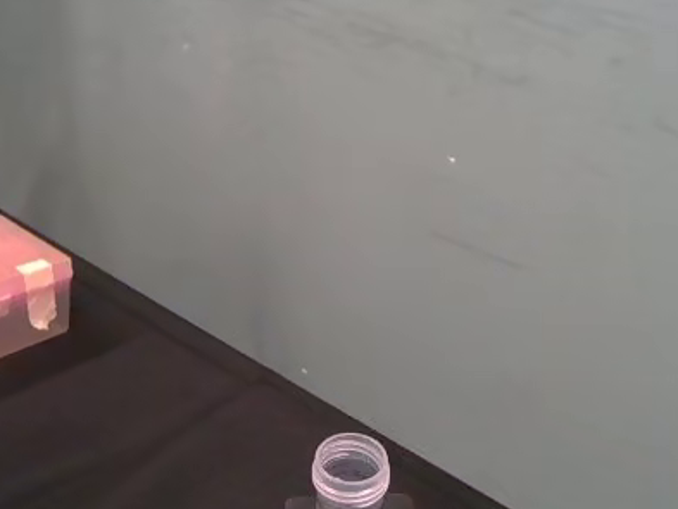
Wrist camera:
Depth to point column 31, row 26, please. Measure in centimeters. No need to be exact. Around 100 cm.
Which one is less deep in the scene, point column 656, row 35 or point column 47, row 50? Point column 656, row 35.
Camera-to-point column 628, row 378 range in centimeters? No need to be exact. Around 67 cm.
How far does point column 375, row 214 lie from the point of view of this shot in centimeters? No need to be exact. Around 78 cm.
What's the camera's distance to point column 297, row 268 in centimeters? No need to be exact. Around 87 cm.
Please estimate how far point column 199, row 25 lies from point column 47, row 50. Measure in centimeters. No need to be exact. Around 31 cm.
Point column 199, row 25 is how far from the camera in centimeters? No need to be exact. Around 83 cm.
